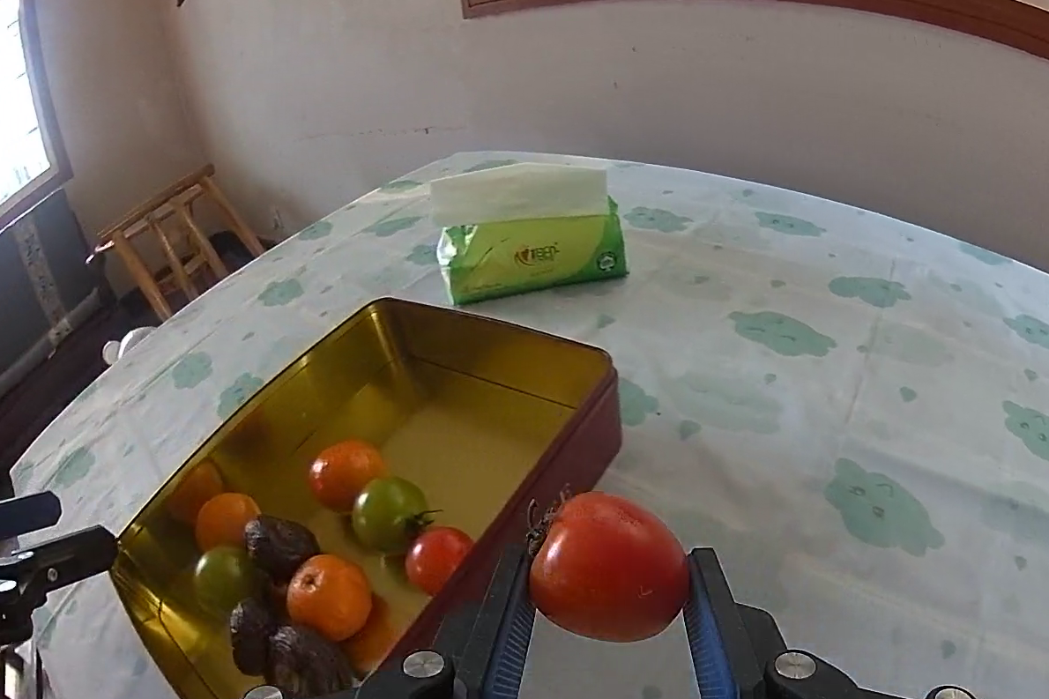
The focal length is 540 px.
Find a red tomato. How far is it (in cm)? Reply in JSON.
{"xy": [606, 569], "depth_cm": 10.4}
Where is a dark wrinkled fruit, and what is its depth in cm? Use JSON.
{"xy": [278, 546], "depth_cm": 20.8}
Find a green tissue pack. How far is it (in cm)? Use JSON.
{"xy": [523, 227], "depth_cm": 36.7}
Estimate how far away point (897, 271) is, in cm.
39.7
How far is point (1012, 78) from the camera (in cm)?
43.7
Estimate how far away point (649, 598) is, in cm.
10.5
